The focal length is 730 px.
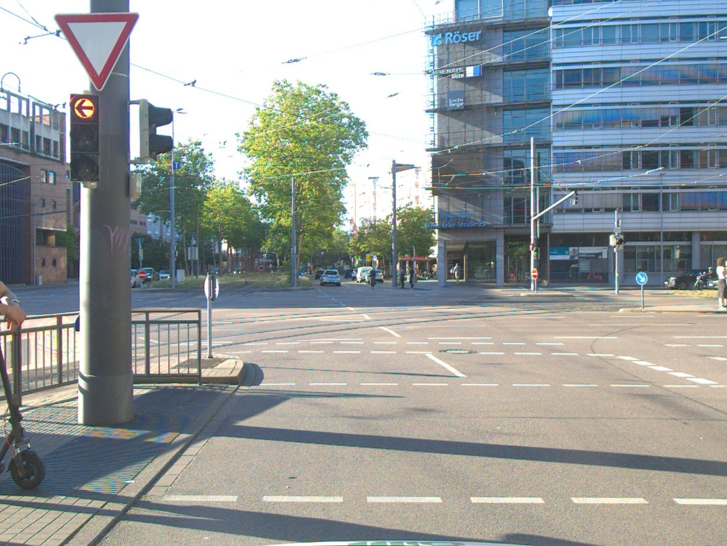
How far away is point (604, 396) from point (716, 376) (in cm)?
301

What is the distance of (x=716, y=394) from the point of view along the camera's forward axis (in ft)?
30.8

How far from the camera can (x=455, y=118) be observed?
64331 mm

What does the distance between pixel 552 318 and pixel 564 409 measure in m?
14.8

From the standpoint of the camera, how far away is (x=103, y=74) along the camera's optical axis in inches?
286

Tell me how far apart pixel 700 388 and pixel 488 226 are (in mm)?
52978

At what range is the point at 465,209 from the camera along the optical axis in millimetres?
63924

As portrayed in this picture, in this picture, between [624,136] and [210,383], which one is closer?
[210,383]

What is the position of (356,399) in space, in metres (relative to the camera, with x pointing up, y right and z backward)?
(-1.45, -0.09, -8.85)

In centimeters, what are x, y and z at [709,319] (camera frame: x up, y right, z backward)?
(-133, 1048, -2222)

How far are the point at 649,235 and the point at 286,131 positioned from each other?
32504mm

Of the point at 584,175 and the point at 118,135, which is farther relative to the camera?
the point at 584,175

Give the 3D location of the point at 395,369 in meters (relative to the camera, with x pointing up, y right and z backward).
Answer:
(-1.44, 0.50, -11.48)

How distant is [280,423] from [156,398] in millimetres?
1967

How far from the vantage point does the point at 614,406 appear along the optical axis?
8470 mm

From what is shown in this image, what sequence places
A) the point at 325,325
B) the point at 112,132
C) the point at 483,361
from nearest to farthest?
the point at 112,132 < the point at 483,361 < the point at 325,325

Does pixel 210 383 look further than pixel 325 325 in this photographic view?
No

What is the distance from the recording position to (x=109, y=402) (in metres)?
7.31

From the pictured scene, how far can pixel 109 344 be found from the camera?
7.31m

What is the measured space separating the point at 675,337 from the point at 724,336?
49.8 inches

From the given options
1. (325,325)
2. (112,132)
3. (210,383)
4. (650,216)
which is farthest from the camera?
(650,216)

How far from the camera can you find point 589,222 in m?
59.9

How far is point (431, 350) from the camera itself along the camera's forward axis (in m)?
14.2
